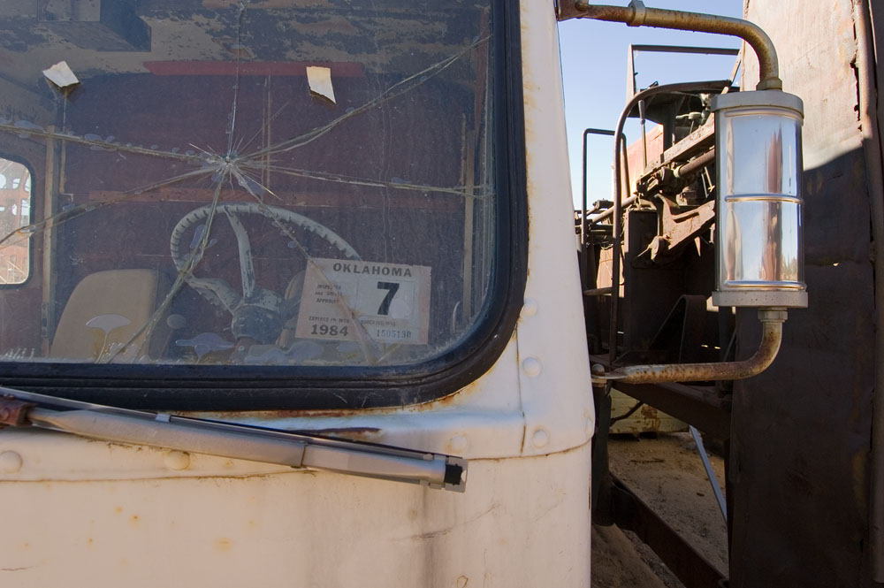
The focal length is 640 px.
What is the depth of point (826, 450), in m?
2.252
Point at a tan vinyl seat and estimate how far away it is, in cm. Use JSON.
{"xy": [110, 316], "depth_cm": 149.0}
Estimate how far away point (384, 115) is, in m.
1.681
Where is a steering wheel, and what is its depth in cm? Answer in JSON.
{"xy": [254, 298], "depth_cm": 154.7}
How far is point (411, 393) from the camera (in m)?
1.453
